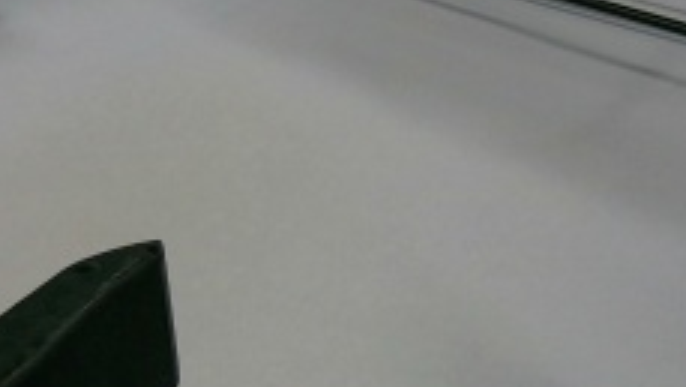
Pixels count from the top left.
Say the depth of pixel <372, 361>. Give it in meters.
About 0.17 m.

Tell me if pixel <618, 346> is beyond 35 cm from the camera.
no

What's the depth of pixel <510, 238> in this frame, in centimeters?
19 cm, roughly.

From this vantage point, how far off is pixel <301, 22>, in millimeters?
Around 310 mm.

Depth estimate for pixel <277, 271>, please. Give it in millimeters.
It's about 205 mm away.

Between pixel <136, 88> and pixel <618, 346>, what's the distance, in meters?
0.24 m or so.

